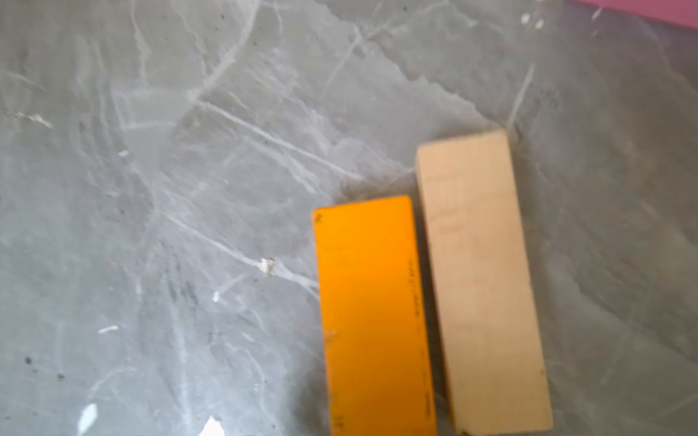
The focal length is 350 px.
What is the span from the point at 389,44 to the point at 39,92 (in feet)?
0.426

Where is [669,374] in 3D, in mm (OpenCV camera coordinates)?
(91, 42, 97)

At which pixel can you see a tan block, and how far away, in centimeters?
(482, 289), 9.3 centimeters

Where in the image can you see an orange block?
[378,371]

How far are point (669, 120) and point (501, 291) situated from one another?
7.6cm

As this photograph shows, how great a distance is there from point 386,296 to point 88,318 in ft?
0.339

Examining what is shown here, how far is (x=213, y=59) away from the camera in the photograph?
0.432 feet

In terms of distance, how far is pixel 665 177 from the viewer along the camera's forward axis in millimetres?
108

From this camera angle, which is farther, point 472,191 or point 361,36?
point 361,36

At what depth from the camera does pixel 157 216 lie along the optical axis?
0.403 ft

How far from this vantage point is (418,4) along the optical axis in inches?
5.01

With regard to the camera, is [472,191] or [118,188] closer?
[472,191]

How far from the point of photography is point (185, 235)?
0.395ft

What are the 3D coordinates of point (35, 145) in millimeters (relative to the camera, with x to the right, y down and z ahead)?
(-115, -24, 133)

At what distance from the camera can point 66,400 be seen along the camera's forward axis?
11.4 cm

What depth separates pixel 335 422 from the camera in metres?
0.087

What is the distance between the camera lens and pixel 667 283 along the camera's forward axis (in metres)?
0.102

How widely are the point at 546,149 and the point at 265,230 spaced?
9.2 centimetres

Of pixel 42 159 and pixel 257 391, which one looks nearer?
pixel 257 391
